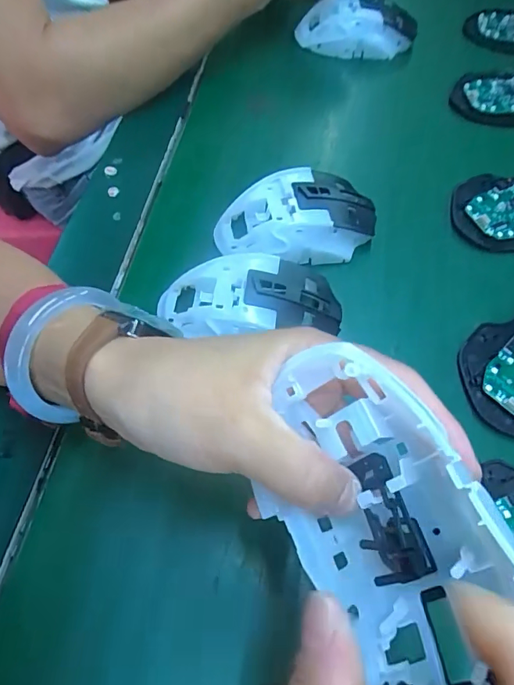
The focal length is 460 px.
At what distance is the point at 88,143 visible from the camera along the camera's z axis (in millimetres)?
590

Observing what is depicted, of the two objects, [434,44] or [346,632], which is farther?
[434,44]

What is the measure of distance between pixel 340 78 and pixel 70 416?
414 millimetres

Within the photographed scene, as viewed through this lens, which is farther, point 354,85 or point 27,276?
point 354,85

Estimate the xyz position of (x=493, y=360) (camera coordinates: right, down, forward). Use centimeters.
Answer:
(15.1, 1.1, 29.5)

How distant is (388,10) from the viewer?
457 millimetres

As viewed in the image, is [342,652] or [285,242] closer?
[342,652]

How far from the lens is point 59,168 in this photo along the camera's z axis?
1.879ft

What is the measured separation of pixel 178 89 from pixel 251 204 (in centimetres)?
15.6

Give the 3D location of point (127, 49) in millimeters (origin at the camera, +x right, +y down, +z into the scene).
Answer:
(-130, -294, 465)

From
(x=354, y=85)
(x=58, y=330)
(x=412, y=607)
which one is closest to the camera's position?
(x=412, y=607)

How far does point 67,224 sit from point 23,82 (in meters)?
0.35

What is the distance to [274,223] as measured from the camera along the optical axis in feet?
1.03

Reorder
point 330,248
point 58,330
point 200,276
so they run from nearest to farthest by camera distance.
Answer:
point 58,330
point 200,276
point 330,248

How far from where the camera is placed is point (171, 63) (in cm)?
47.6

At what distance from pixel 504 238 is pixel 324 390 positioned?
24.8 cm

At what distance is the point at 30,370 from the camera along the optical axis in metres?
0.21

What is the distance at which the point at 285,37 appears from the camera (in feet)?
1.47

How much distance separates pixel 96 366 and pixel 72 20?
45.9 cm

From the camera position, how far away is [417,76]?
46.0cm

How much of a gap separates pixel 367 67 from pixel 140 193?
29.3 cm

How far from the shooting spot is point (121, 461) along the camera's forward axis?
0.27 m

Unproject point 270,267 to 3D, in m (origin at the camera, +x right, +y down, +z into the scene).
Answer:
(0.009, -0.047, 0.291)
